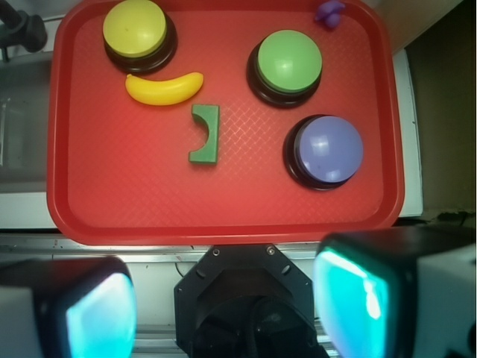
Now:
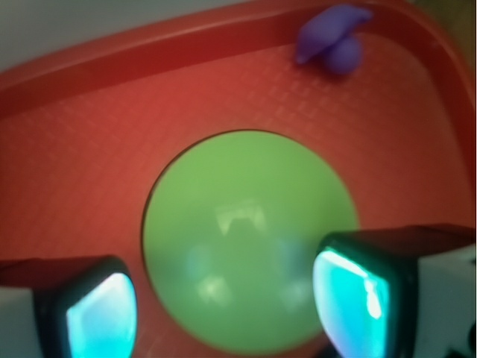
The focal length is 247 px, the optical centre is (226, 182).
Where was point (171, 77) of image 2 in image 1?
[264, 13]
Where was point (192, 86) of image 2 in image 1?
[272, 19]
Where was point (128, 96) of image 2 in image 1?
[246, 16]
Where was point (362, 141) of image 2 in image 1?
[333, 54]
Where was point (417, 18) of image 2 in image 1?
[368, 12]
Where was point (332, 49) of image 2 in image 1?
[328, 16]
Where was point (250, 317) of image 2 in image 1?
[286, 78]
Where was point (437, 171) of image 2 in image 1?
[361, 73]
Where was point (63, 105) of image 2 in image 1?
[218, 13]
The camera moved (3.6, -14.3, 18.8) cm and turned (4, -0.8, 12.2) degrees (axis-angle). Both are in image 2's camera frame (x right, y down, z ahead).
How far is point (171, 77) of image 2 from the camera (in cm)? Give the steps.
Same point in image 1: (264, 13)
Lens distortion: too large to triangulate
Depth ≈ 12.4 cm
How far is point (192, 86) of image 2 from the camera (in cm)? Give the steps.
Same point in image 1: (272, 19)
Lens distortion: too large to triangulate
Depth ≈ 12.3 cm
